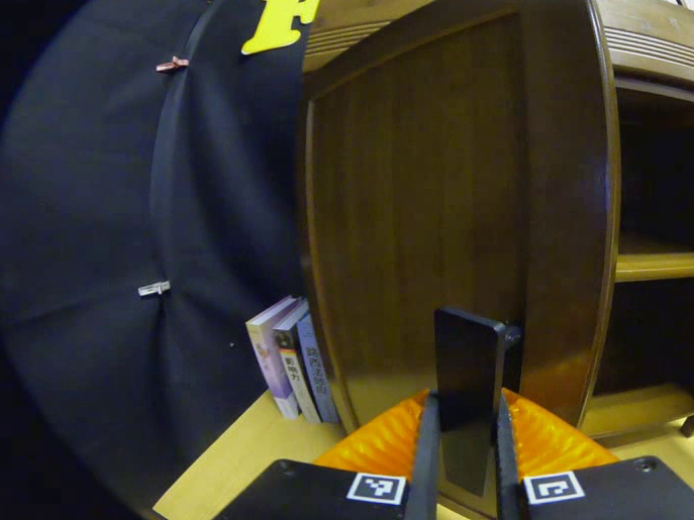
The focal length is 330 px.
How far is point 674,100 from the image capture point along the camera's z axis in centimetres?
16.2

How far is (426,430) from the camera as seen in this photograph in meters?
0.099

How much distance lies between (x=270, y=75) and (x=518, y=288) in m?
0.901

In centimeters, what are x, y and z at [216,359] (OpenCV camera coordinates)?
(-47.4, 37.4, 100.4)

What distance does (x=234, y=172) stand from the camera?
0.840 meters

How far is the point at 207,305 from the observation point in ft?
3.159

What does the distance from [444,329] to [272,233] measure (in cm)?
79.3

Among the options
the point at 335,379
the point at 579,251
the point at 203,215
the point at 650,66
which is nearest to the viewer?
the point at 579,251

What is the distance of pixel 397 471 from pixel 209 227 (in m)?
0.944

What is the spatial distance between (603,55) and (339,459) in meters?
0.192

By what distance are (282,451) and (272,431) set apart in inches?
2.76

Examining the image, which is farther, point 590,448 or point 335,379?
point 335,379

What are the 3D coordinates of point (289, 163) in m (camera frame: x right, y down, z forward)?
(-0.162, -0.271, 0.794)

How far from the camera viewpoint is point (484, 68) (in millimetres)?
124

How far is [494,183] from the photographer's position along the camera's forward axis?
0.445 feet

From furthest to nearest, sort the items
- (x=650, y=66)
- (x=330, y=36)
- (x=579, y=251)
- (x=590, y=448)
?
(x=330, y=36), (x=650, y=66), (x=579, y=251), (x=590, y=448)

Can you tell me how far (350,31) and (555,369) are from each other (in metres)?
0.376

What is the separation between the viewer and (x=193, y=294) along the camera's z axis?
94.6cm

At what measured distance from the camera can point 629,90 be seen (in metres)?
0.180

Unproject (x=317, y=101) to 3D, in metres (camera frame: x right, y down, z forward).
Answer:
(-0.043, -0.179, 0.298)

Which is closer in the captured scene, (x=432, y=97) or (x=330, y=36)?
(x=432, y=97)

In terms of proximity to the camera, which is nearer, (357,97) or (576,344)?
(576,344)

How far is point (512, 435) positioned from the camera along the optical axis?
0.276 ft
